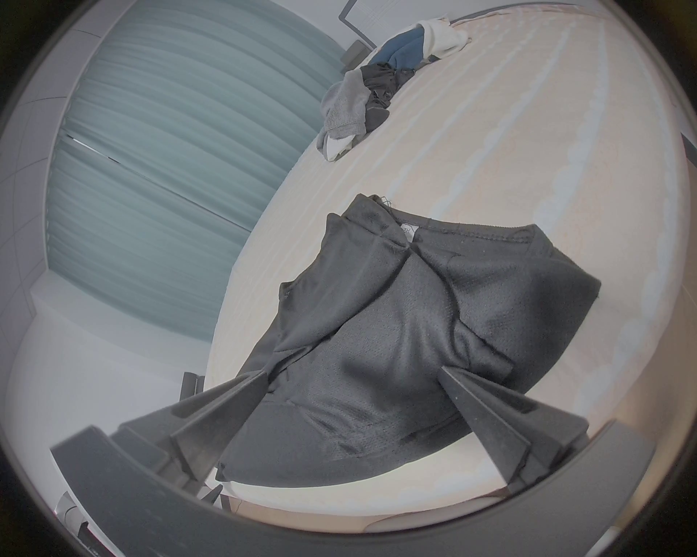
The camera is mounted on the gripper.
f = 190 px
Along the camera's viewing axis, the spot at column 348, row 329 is fourteen centimetres out.
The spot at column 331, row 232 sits twenty-one centimetres from the camera.
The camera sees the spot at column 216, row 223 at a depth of one hundred thirty-six centimetres.
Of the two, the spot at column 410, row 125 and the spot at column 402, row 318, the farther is the spot at column 410, row 125.
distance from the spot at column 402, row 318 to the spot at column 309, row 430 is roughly twelve centimetres
